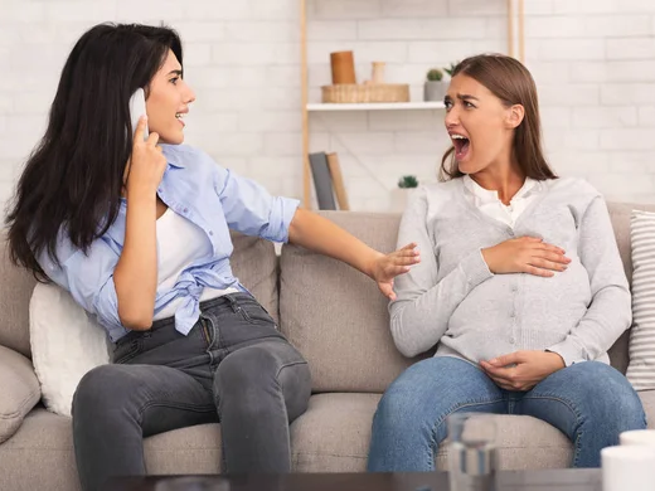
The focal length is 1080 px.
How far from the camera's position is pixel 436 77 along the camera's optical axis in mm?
4286

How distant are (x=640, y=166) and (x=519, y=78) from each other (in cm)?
212

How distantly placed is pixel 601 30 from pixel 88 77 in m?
2.72

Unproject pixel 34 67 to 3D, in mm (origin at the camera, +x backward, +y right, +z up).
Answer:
(-4536, -1223, 745)

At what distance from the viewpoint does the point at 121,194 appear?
2323 mm

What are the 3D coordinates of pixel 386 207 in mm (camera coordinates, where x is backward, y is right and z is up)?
(-4557, 246, 162)

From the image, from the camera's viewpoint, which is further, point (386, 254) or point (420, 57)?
point (420, 57)

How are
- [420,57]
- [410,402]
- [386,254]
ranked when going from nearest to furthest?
1. [410,402]
2. [386,254]
3. [420,57]

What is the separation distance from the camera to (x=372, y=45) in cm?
449

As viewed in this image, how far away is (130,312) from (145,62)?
0.57m

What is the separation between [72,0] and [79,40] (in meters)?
2.27

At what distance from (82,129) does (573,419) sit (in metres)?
1.18

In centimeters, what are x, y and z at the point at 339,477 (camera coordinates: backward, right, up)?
(-153, 2, -33)

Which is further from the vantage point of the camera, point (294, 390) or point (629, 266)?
point (629, 266)

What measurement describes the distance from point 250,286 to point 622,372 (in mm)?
899

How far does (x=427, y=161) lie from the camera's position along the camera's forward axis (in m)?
4.53

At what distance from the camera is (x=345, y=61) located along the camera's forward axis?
4.27m

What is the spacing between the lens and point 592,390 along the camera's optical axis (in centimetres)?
204

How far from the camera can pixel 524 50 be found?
14.7ft

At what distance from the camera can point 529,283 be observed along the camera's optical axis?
2.33 meters

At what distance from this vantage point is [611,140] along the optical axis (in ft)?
14.7

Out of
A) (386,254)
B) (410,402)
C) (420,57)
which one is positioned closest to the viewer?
(410,402)
